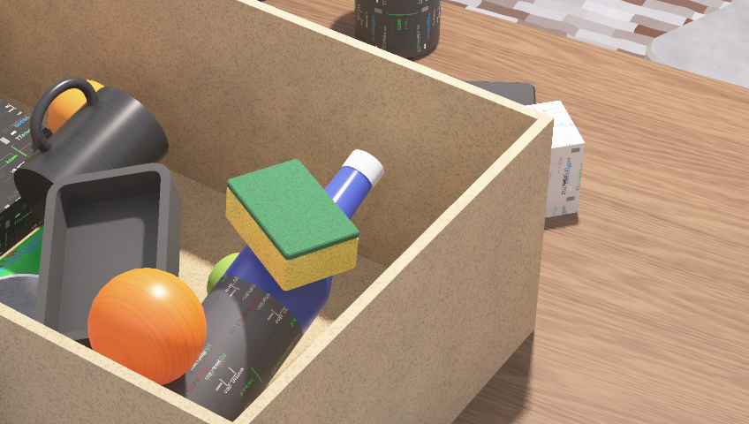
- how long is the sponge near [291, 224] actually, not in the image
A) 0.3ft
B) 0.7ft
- A
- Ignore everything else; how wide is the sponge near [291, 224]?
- 0.2ft
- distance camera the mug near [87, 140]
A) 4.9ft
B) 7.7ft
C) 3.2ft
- A
